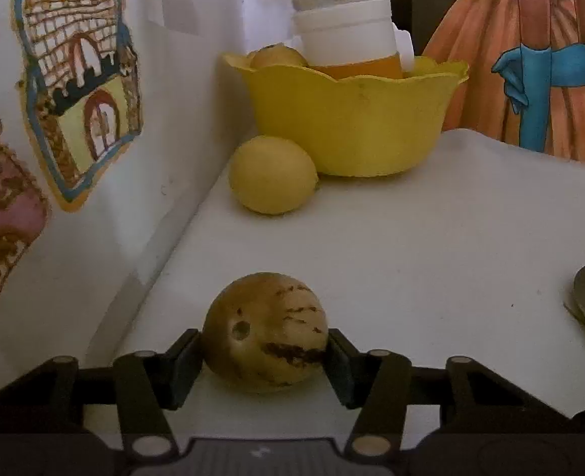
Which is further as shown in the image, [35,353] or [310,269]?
[310,269]

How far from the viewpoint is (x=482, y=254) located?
23.0cm

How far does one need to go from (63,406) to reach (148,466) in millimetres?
30

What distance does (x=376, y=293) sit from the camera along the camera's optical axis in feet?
0.663

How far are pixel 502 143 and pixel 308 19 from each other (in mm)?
300

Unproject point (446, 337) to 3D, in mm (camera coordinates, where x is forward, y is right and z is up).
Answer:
(175, 79, -50)

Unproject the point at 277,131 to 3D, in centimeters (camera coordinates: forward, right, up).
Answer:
(28.9, -1.1, 8.4)

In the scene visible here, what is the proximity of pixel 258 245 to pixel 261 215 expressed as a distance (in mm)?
36

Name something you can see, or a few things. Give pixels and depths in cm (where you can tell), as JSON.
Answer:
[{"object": "white lid", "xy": [351, 36], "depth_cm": 25.4}, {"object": "white tablecloth", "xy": [435, 240], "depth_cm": 24.4}, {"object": "yellowish fruit", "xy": [277, 56]}, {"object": "yellow scalloped bowl", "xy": [346, 119], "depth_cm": 25.5}, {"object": "brown streaked round fruit", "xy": [266, 334], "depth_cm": 13.0}, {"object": "lemon", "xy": [272, 175], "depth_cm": 24.3}]

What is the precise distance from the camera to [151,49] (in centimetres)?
17.3

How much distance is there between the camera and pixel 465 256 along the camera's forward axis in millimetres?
229

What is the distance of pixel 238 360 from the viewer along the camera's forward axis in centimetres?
13.0

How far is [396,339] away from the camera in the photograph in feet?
0.575

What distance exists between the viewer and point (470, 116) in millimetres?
622

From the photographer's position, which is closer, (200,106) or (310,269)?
(310,269)

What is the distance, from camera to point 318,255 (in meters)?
0.230

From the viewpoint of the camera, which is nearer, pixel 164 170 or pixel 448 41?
pixel 164 170
